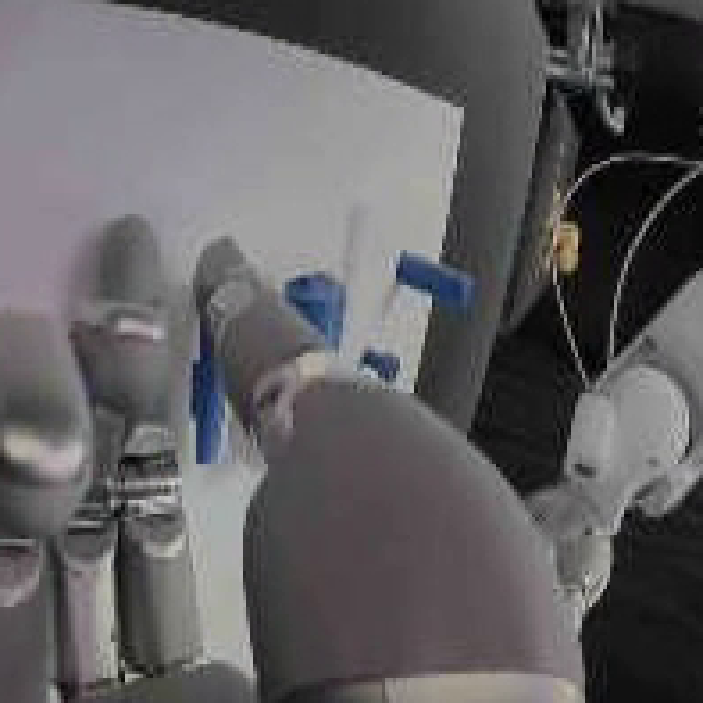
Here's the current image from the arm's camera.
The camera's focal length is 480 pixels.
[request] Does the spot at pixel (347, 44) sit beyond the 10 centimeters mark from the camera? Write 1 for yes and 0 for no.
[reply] 1
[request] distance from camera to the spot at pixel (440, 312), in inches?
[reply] 17.3 inches
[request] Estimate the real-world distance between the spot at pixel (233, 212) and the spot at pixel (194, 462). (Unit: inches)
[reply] 3.1 inches
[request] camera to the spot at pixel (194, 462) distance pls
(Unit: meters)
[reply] 0.177 meters
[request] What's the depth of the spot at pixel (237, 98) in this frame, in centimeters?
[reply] 15.0 centimeters
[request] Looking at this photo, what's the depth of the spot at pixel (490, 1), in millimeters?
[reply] 375 millimeters
